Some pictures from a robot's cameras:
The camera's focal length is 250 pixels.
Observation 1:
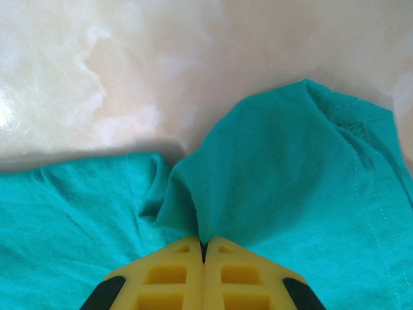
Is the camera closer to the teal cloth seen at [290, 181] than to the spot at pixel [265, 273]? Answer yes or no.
no
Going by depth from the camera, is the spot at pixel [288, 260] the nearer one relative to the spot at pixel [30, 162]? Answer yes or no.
no
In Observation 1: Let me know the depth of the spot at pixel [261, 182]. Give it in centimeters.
9.4 centimetres
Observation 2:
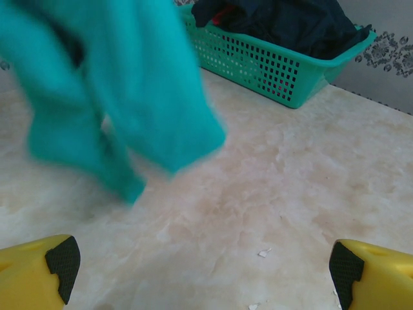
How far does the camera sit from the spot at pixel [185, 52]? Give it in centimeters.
13.5 centimetres
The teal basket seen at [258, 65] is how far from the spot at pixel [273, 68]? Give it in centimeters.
3.1 centimetres
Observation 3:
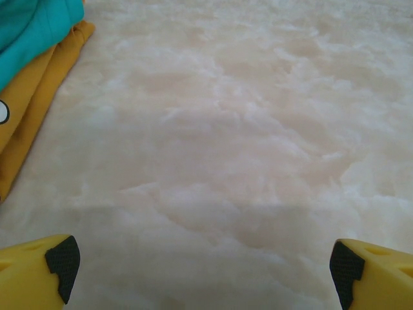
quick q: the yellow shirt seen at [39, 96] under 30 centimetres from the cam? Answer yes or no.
yes
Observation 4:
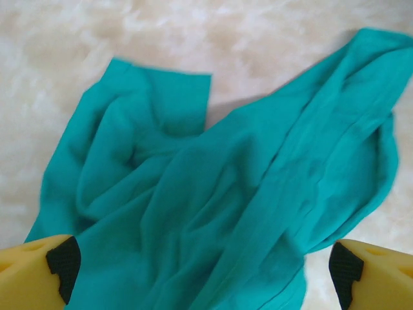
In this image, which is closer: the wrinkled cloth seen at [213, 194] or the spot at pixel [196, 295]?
the spot at pixel [196, 295]
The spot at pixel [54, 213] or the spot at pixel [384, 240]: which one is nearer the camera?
the spot at pixel [54, 213]
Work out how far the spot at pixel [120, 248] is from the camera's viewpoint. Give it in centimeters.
16.2 centimetres
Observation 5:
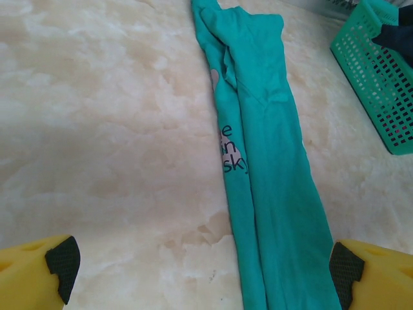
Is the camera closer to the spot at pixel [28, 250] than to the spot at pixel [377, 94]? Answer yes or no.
yes
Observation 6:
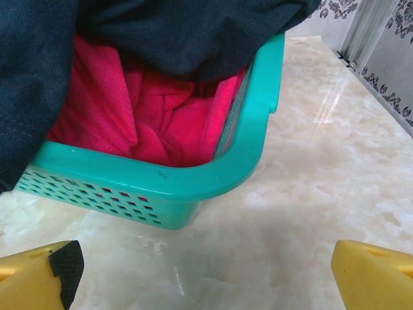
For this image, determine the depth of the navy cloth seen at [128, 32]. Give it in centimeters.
14.6 centimetres
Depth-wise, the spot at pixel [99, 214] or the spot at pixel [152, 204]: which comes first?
the spot at pixel [152, 204]
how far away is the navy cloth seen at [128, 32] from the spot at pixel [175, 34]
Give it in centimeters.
2.8 centimetres
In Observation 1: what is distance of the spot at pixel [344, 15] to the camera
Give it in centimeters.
7.5 centimetres
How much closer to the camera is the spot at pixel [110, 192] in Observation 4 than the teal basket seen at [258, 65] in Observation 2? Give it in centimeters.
27.1 centimetres
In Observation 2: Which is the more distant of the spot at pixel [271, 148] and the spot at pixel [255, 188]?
the spot at pixel [271, 148]
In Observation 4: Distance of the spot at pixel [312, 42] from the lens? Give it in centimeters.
30.7 centimetres
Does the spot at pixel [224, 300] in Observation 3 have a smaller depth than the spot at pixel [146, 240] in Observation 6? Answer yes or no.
yes
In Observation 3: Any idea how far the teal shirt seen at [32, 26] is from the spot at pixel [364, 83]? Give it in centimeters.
26.1 centimetres
